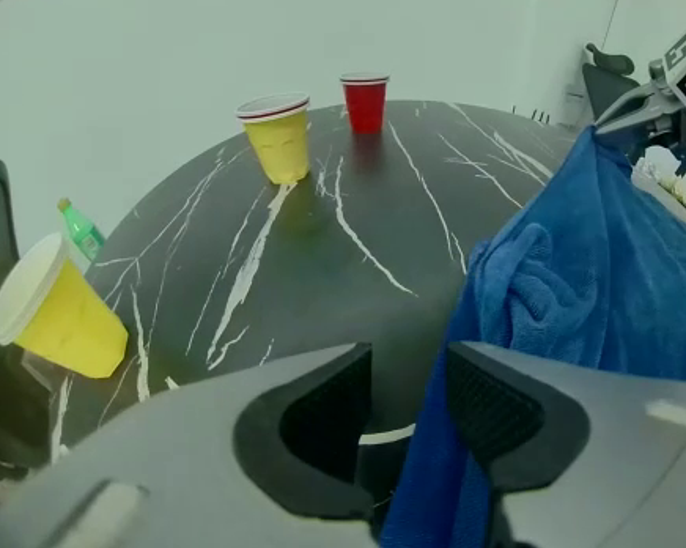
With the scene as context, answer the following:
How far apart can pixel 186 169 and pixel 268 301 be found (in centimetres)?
29.7

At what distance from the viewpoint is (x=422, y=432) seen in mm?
118

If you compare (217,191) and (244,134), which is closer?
(217,191)

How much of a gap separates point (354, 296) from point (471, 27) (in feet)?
3.576

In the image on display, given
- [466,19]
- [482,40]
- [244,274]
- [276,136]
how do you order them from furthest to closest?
[482,40] → [466,19] → [276,136] → [244,274]

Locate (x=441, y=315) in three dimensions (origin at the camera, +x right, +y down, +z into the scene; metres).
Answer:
(0.058, 0.027, 0.135)

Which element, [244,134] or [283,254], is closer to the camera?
[283,254]

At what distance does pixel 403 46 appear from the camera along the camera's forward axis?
554mm

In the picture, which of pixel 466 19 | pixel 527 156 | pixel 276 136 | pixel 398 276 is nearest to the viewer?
pixel 398 276

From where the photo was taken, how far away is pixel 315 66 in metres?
0.563

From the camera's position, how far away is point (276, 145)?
0.211 metres

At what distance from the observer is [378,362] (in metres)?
0.127

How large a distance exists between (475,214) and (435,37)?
86.9cm

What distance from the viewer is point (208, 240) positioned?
210 millimetres

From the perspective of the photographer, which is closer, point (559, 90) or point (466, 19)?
point (466, 19)

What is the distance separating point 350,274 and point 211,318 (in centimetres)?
9.8

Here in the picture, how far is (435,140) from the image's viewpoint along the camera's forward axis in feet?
0.915

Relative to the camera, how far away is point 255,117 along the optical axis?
18.4 cm

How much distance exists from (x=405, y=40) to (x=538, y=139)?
63.3 cm

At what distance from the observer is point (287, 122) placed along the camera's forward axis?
0.194 meters

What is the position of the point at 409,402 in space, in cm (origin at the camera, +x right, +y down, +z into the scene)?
(3.0, 6.5, 11.2)

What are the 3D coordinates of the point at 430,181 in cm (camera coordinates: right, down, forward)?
(8.8, -9.4, 21.9)

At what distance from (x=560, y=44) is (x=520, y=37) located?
0.299 meters
